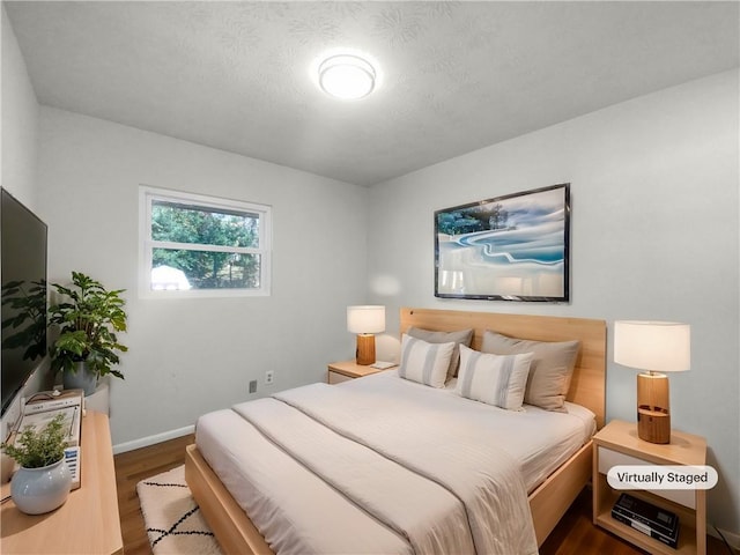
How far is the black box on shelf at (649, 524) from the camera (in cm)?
183.5
